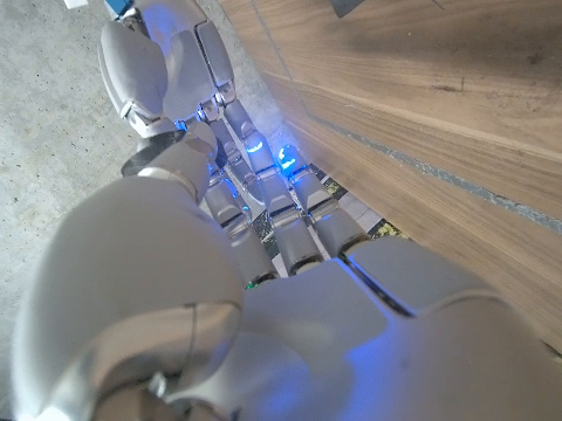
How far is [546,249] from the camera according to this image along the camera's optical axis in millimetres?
290

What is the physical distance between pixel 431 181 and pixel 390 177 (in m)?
0.10

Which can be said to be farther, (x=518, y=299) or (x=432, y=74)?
(x=518, y=299)

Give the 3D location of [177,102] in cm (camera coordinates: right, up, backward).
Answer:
(-8.9, 8.4, -21.7)

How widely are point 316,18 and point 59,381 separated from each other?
417mm

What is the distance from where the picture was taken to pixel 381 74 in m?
0.32

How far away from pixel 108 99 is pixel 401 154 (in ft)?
2.34

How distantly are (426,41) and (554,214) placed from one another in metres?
0.18

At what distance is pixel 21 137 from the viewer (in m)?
0.62

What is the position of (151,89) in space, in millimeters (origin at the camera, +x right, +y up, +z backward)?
(-87, 74, -170)

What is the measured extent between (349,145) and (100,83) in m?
0.64

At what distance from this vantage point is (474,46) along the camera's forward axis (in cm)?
21.4

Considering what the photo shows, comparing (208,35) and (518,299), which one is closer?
(208,35)

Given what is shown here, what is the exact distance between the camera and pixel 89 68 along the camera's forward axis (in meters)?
0.62

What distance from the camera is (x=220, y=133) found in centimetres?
24.9

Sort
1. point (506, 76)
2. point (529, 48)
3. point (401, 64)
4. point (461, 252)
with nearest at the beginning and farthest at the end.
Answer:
point (529, 48), point (506, 76), point (401, 64), point (461, 252)

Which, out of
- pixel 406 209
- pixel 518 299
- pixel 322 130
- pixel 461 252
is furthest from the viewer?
pixel 322 130

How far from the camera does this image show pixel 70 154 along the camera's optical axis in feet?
2.22

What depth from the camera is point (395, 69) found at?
0.980 ft

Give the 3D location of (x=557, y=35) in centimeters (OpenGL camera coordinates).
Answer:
(16.0, 9.4, -17.1)

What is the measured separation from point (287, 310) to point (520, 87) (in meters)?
0.24

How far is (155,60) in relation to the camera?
17.6cm

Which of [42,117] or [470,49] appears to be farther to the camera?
[42,117]
